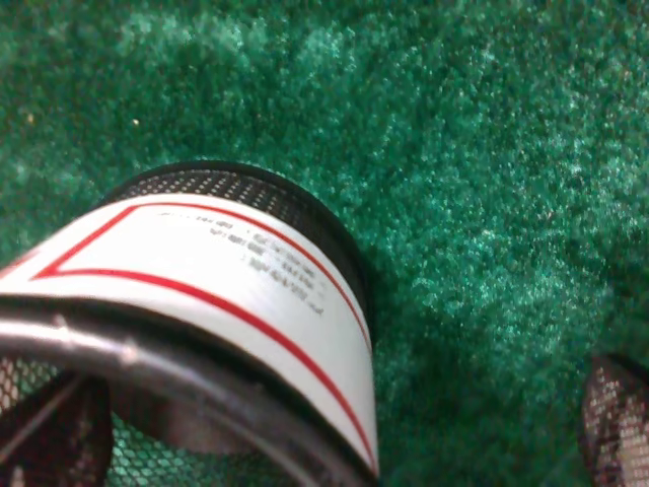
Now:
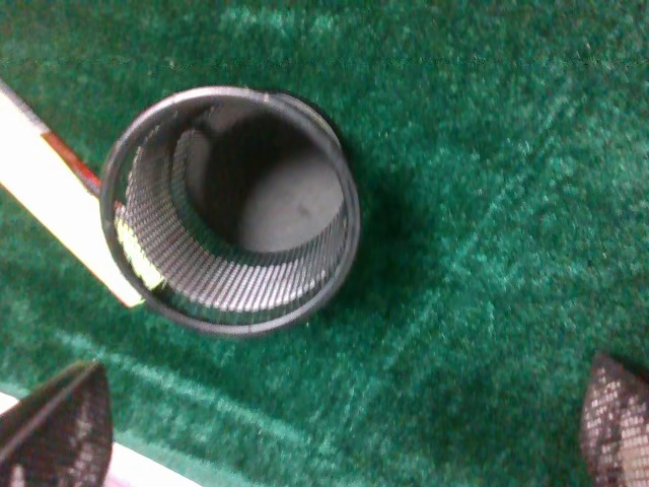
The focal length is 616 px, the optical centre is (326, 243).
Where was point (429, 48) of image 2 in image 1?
[532, 92]
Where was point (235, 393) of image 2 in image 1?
out of view
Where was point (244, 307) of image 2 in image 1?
out of view
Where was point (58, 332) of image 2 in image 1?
out of view
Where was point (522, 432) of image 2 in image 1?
out of view
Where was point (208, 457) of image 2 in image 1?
out of view
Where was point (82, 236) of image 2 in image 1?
out of view
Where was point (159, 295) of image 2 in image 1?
out of view
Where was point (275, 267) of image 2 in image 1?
out of view
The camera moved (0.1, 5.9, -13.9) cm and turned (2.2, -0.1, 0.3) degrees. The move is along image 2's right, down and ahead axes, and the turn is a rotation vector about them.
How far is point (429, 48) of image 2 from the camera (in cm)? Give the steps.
In image 1: (532, 92)
Lens distortion: small
Without the rotation = (532, 92) rotated by (-2.2, 0.1, -0.3) degrees = (531, 116)
Parallax in x = 531 - 429 = 102 px
Pixels from centre = 531 - 326 = 205 px
Depth = (focal length * move right - pixels from centre * move ahead) / parallax = (616 * 0.1 - 205 * (-13.9)) / 102 = (61.6 - (-2849.5)) / 102 = 2911.1 / 102 = 28.5 cm
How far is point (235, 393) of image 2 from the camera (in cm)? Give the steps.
In image 1: out of view, so can't triangulate
Depth ≈ 34.0 cm
